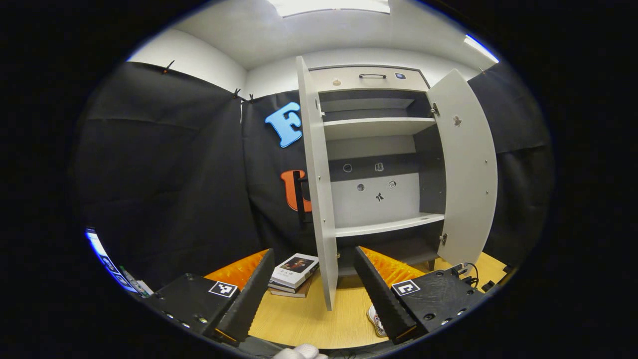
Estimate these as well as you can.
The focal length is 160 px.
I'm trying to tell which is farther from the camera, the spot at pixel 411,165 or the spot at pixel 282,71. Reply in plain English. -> It would be the spot at pixel 282,71.
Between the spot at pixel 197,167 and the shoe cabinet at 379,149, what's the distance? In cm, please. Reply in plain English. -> I'd say 93.4 cm.
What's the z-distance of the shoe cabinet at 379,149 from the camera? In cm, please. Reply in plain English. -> Approximately 70.9 cm.
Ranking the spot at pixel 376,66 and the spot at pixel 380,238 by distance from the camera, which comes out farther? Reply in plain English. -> The farther one is the spot at pixel 380,238.
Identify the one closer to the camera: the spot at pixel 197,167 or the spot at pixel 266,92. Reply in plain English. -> The spot at pixel 197,167 is nearer the lens.
